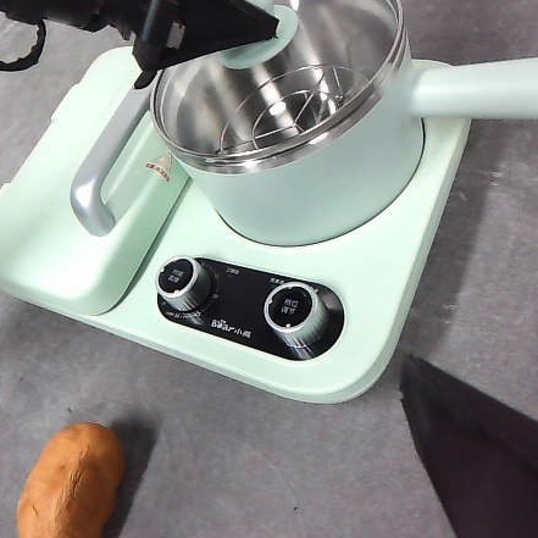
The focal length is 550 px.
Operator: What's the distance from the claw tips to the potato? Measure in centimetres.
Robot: 26.8 cm
